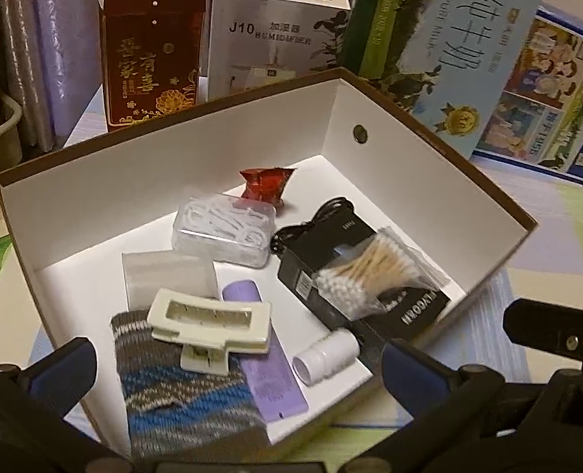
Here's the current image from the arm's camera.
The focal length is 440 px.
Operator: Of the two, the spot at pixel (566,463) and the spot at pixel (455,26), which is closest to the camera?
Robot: the spot at pixel (566,463)
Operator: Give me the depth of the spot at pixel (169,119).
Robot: 33.1 cm
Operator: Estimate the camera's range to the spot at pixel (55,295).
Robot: 33.4 cm
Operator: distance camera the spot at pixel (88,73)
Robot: 134.1 cm
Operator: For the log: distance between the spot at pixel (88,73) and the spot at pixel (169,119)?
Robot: 126.3 cm
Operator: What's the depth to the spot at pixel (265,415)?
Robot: 29.5 cm
